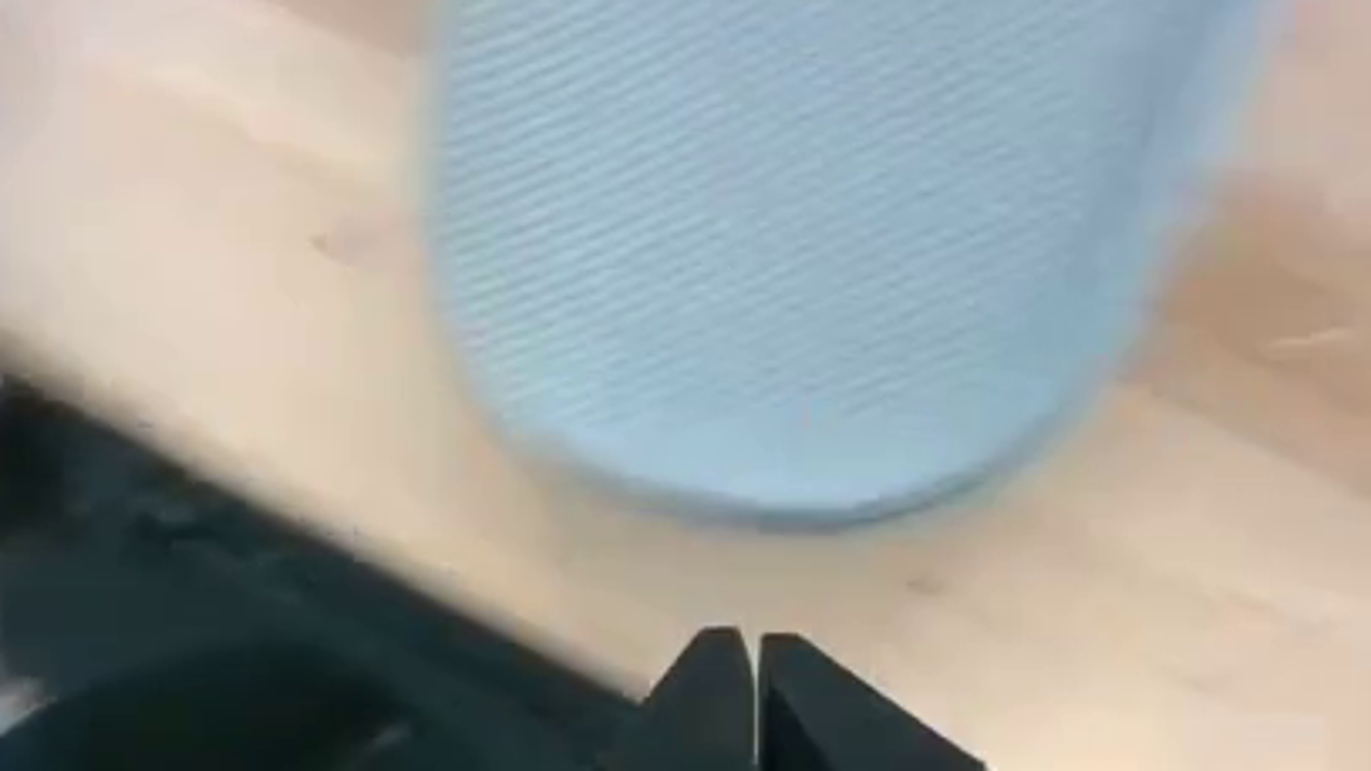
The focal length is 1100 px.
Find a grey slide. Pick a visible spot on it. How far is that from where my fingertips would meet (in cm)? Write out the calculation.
Where the fingertips would meet: at (780, 678), depth ~ 10.9 cm
Grey slide: at (837, 109), depth ~ 12.0 cm
Ahead = object depth - fingertip depth = 12.0 - 10.9 = 1.1 cm
Right of the fingertips ~ 0.7 cm
Down from the fingertips ~ -6.0 cm
Distance = sqrt(ahead**2 + right**2 + down**2) = sqrt(1.1**2 + 0.7**2 + (-6.0)**2) = 6.1 cm
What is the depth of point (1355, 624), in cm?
12.9
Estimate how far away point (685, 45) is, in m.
0.121
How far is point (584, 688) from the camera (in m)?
0.154
